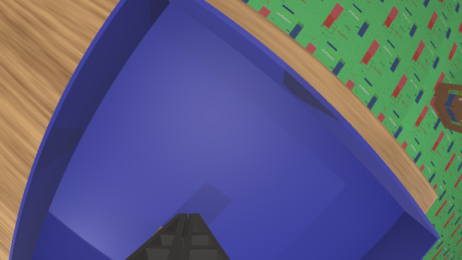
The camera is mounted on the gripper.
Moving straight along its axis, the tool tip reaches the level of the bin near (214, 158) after 47 mm.
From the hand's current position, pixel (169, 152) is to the left.
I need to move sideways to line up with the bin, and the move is 13 mm to the right.
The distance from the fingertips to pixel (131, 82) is 93 mm.
